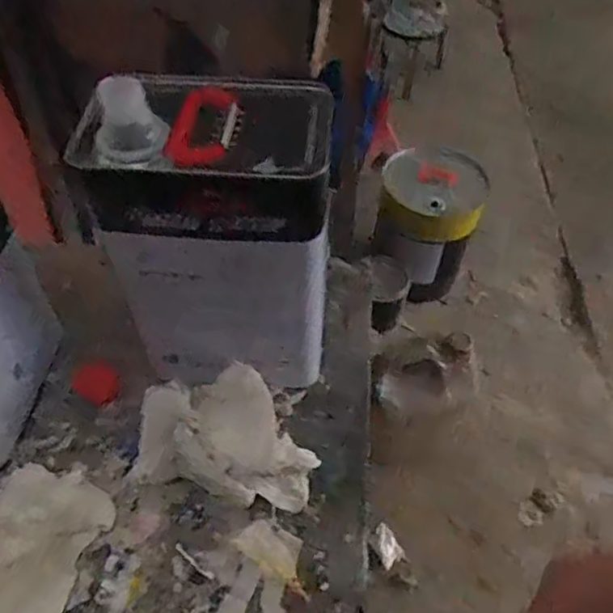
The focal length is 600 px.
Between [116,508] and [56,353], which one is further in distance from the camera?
[56,353]

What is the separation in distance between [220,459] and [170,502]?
6.4 centimetres

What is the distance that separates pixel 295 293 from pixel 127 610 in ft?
0.904

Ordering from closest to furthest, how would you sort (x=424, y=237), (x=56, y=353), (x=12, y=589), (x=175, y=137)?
(x=175, y=137) < (x=12, y=589) < (x=56, y=353) < (x=424, y=237)

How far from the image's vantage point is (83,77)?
0.867 meters

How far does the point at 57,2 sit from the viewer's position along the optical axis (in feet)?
2.638

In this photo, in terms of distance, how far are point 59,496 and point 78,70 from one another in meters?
0.633

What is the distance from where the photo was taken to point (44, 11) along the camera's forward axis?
810 millimetres

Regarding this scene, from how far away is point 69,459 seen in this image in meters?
0.530

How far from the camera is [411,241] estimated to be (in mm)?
1499

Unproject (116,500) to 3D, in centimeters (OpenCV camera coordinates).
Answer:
(-15.7, 16.0, 49.8)

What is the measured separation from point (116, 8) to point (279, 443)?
641 mm

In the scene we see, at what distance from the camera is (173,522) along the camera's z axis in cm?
49.4

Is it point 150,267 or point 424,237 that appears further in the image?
point 424,237

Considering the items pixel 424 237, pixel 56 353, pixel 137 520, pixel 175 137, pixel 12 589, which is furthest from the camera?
pixel 424 237

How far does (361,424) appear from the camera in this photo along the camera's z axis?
0.553 metres

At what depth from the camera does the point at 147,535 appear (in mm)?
487

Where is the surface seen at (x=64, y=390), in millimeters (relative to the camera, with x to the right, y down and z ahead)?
(-227, 79, 568)

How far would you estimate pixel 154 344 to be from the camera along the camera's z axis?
543 mm

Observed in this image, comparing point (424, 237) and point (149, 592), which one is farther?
point (424, 237)

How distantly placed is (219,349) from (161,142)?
0.203 meters

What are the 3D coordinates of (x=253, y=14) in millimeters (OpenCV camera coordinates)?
(-70, -387, 800)

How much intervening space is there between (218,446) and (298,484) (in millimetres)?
75
